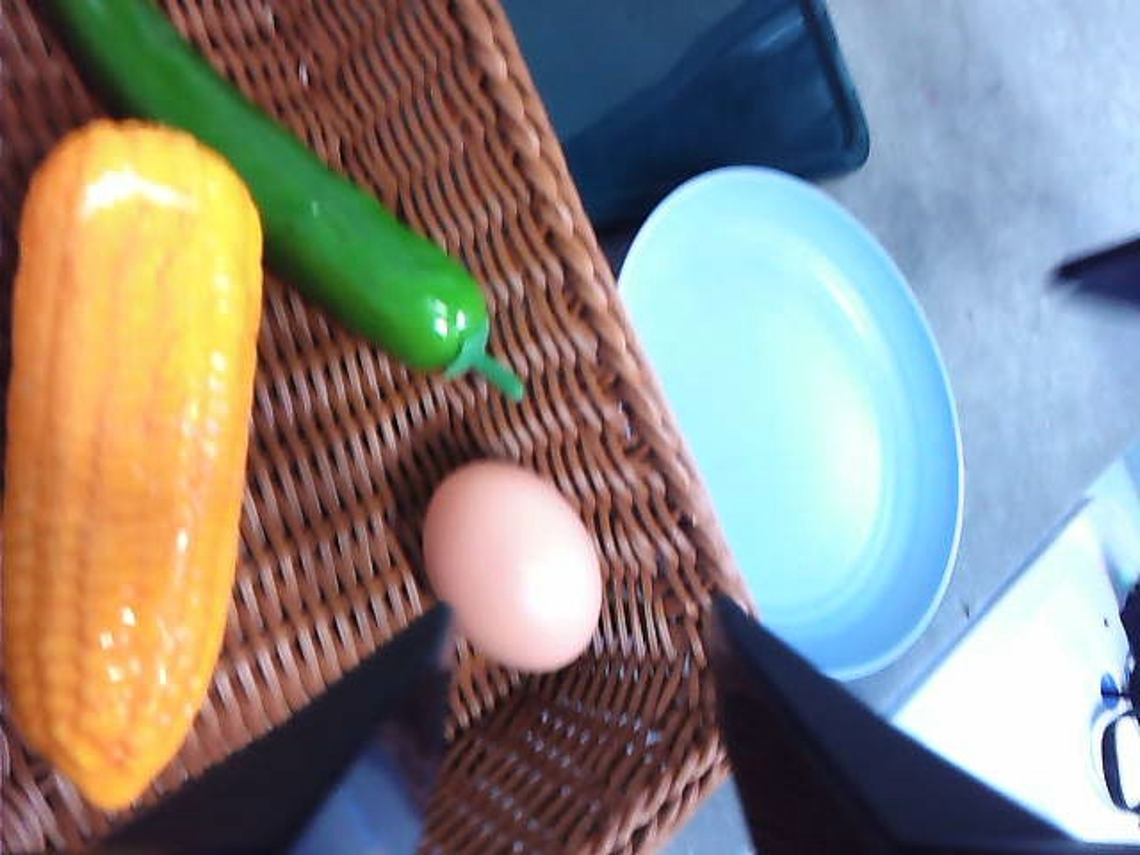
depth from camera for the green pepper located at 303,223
The camera is 20.8cm from the green pepper located at 303,223.

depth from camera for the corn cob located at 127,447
The camera is 15.9cm from the corn cob located at 127,447.

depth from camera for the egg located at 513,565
The camera is 21.0cm from the egg located at 513,565.

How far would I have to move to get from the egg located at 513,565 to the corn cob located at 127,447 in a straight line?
9.3cm

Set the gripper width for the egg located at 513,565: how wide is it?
Probably around 4.3cm.

